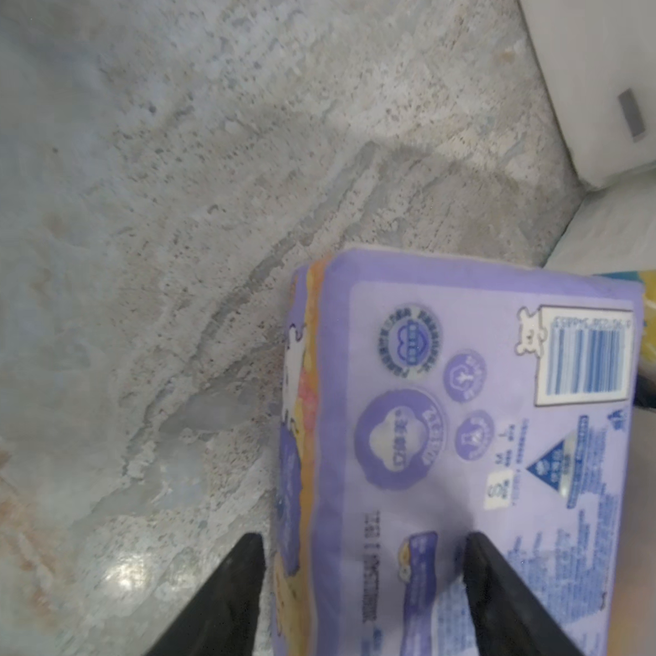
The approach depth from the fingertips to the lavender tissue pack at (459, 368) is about 0.01 m.
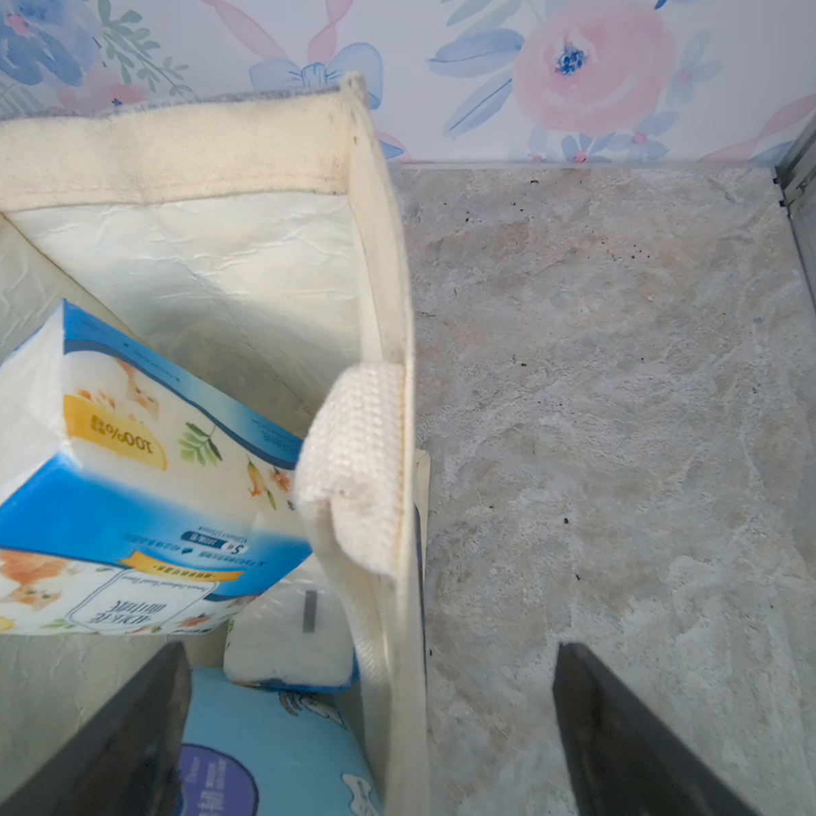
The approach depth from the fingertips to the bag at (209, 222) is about 0.12 m.
